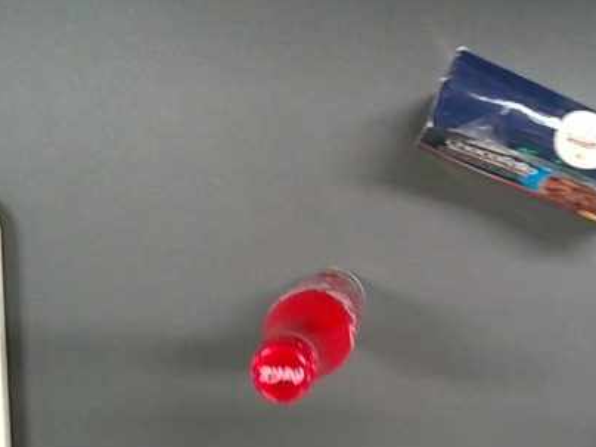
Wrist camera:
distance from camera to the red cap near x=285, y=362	25 centimeters.
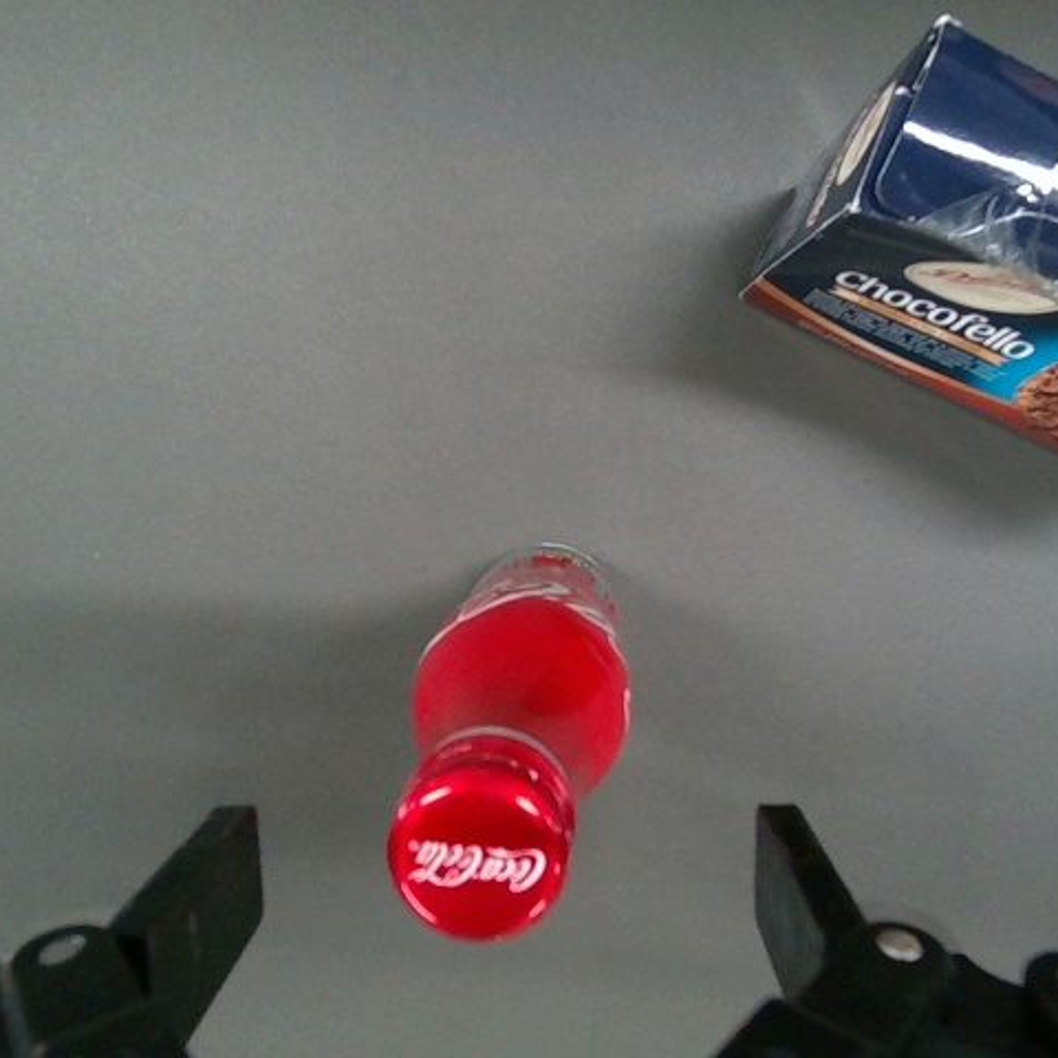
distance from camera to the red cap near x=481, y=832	13 centimeters.
